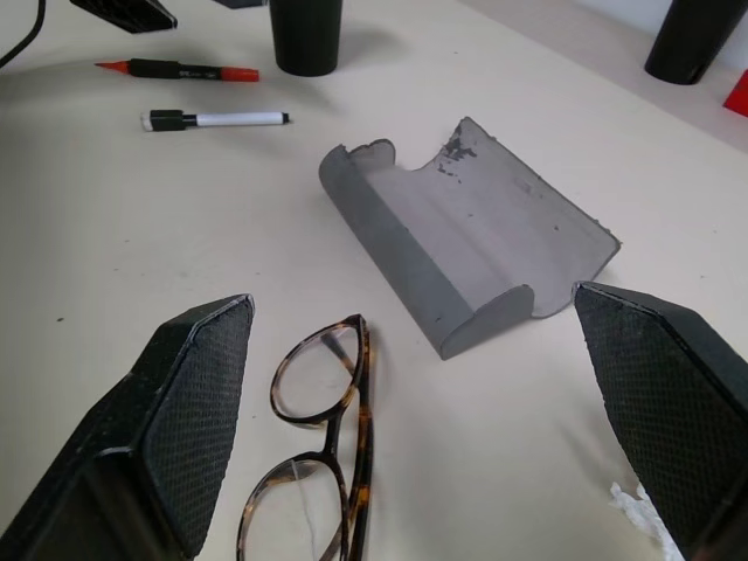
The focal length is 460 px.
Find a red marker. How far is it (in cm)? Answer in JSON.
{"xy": [181, 71], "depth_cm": 40.8}
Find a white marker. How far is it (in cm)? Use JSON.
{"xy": [215, 120], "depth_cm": 36.0}
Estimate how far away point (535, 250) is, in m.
0.288
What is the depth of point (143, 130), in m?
0.354
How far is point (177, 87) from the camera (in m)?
0.403
